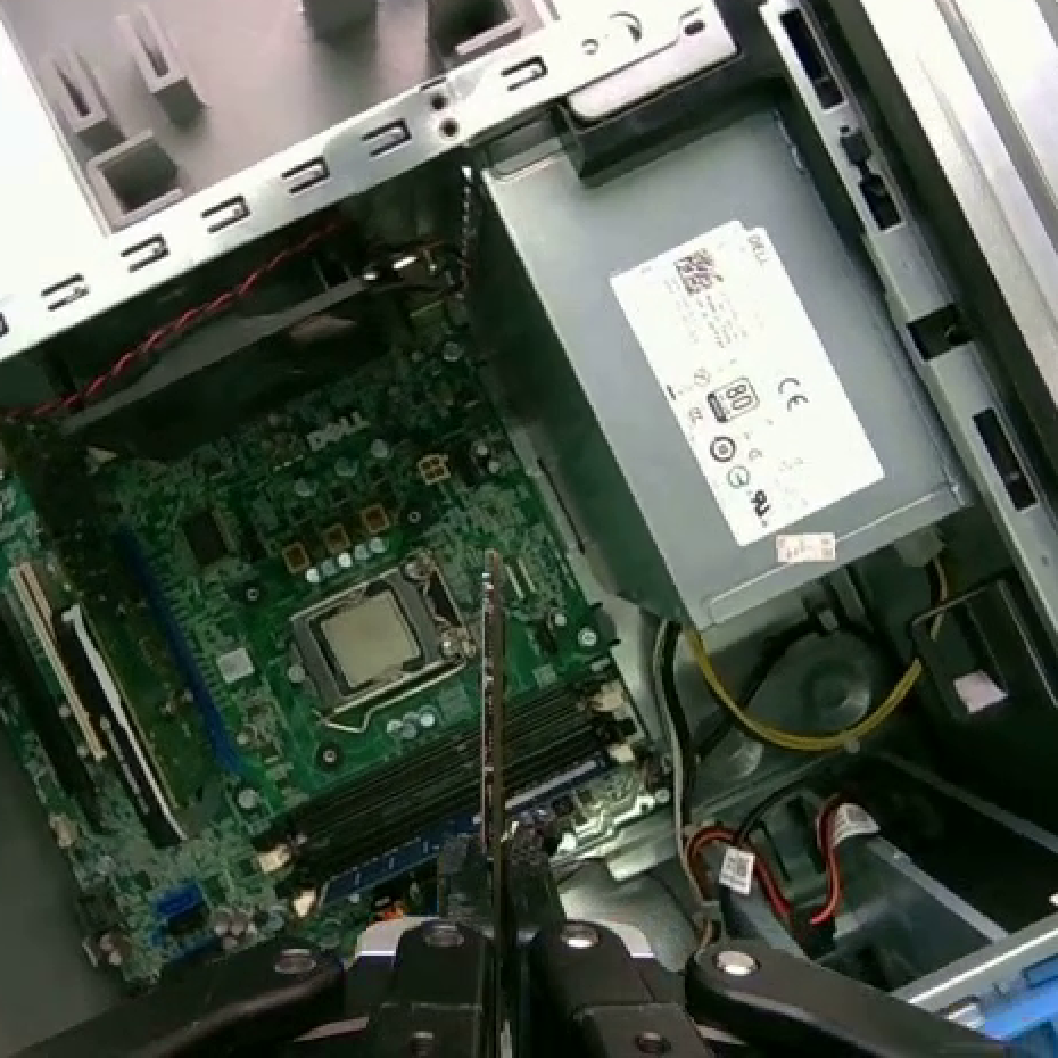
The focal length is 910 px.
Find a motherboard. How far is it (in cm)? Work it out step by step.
Location: (219, 635)
Opposite edges: (17, 753), (553, 527)
Apparent size = √((553 − 17)² + (753 − 527)²) = 582 px
Actual size ≈ 24.4 cm
Depth = focal length × actual size / apparent size = 910 × 24.4 / 582 = 38.2 cm
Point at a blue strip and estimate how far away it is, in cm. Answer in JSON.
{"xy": [133, 556], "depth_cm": 36.8}
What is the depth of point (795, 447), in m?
0.234
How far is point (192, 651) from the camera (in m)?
0.377
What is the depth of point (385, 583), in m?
0.370
